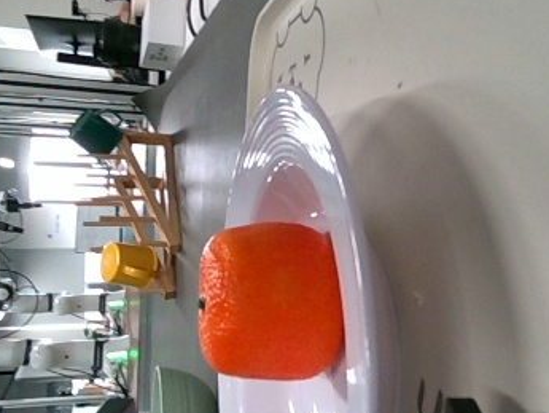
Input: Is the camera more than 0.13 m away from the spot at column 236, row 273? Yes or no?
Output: yes
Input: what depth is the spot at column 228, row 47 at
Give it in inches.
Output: 24.1 in
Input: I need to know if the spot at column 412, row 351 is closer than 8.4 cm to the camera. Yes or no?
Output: no
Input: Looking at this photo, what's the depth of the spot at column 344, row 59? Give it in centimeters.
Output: 27.9 cm
